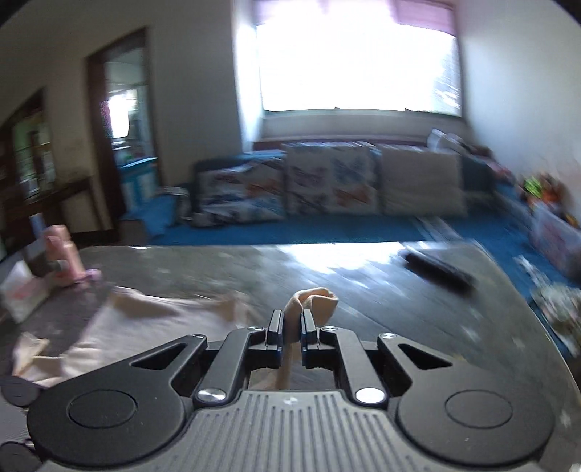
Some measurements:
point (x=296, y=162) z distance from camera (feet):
5.7
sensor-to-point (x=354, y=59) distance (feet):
6.9
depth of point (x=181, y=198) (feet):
5.8
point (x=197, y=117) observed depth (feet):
6.2
